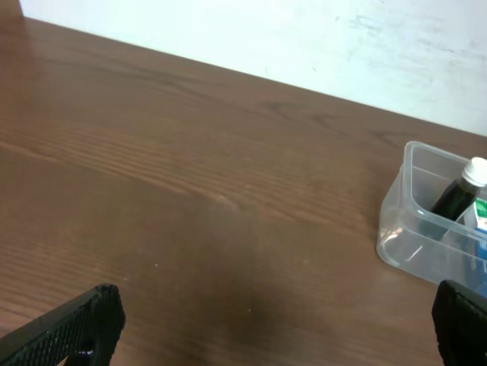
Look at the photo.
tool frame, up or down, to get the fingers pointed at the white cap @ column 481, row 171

Move down.

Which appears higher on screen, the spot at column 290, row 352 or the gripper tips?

In the photo, the gripper tips appear higher than the spot at column 290, row 352.

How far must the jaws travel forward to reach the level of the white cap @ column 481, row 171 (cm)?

25.9 cm more.

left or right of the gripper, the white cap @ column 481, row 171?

Going by the photo, right.

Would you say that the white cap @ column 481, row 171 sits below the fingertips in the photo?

No.

